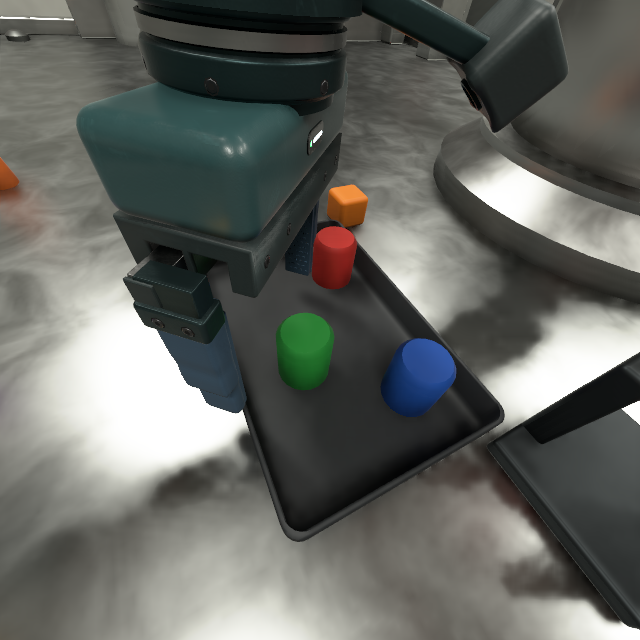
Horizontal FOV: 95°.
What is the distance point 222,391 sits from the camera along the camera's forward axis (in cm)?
12.8

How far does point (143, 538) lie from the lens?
146 mm

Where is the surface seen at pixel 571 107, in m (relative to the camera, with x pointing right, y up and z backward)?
(0.249, 0.210, -0.290)

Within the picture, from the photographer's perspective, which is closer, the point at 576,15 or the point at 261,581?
the point at 261,581

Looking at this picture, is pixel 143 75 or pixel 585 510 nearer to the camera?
pixel 585 510

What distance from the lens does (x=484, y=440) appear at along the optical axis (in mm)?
188

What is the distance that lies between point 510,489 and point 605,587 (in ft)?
0.161

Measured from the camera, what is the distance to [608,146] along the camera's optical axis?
0.907 feet

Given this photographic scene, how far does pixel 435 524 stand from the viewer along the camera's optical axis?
0.517 ft

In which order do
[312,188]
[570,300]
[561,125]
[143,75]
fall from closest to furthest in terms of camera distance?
[312,188]
[570,300]
[561,125]
[143,75]

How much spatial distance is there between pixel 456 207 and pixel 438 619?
0.380 meters

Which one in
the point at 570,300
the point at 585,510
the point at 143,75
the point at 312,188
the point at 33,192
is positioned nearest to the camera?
the point at 312,188

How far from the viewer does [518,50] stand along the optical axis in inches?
3.22

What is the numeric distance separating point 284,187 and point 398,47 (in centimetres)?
144.3

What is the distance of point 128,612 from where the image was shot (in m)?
0.129

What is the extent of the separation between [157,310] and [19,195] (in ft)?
1.273

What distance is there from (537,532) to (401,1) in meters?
0.238

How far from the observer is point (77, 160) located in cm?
38.3

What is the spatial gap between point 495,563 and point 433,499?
3.8 centimetres

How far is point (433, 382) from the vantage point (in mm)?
160

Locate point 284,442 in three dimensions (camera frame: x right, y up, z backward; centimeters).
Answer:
(-2.1, -7.4, -17.6)

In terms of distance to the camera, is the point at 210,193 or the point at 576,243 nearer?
the point at 210,193

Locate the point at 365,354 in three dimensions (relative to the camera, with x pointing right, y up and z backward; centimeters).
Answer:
(3.4, -2.6, -22.0)
